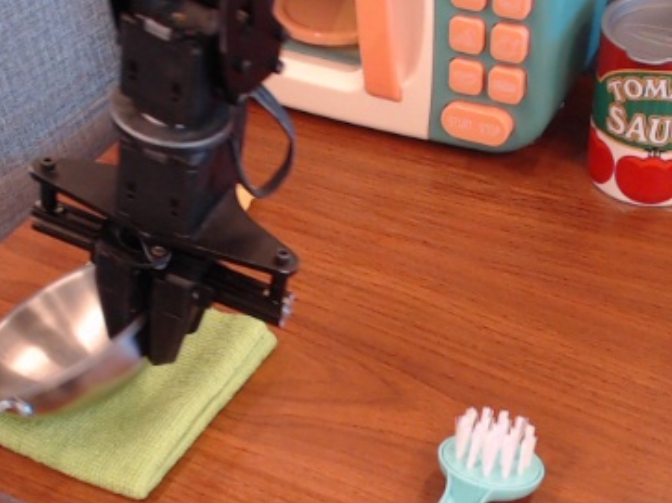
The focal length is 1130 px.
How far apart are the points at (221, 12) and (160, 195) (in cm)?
7.8
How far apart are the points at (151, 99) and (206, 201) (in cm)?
4.9
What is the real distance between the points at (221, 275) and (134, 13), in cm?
10.4
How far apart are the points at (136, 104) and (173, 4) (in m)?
0.035
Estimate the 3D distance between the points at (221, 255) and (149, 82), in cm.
6.7
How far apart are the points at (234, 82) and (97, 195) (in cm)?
7.9
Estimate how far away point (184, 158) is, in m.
0.374
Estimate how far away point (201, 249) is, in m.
0.400
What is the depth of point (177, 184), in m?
0.383
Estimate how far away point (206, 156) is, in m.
0.384
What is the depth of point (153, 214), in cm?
39.5
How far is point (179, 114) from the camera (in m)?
0.362
